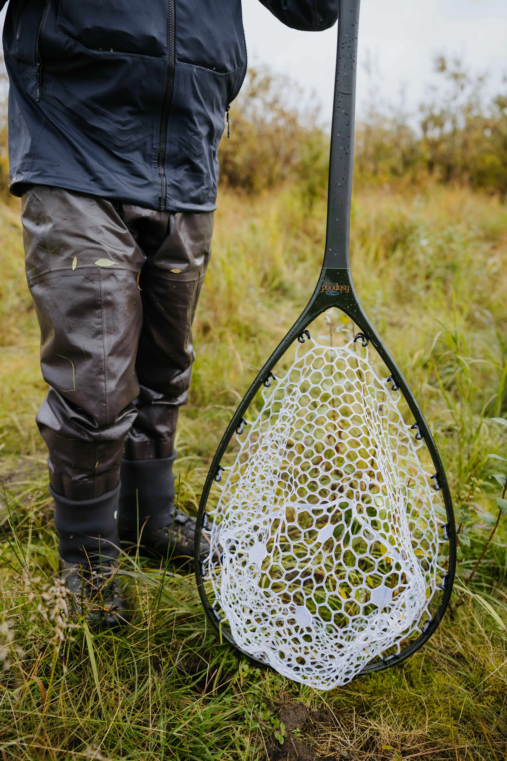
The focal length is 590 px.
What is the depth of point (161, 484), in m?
1.11
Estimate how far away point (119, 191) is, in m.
0.82
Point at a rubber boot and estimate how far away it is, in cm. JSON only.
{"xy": [90, 558], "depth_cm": 95.7}
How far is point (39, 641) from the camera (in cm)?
83.0
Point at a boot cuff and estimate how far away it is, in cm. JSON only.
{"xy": [87, 526], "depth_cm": 93.1}
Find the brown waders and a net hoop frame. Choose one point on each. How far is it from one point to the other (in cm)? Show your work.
Brown waders: pixel (110, 356), depth ≈ 85.6 cm
Net hoop frame: pixel (364, 325), depth ≈ 81.0 cm
Gap across the image ≈ 36.5 cm
Depth gap = 85.6 - 81.0 = 4.6 cm
Total distance = √(gap across the image² + depth gap²) = √(36.5² + 4.6²) = 36.8 cm
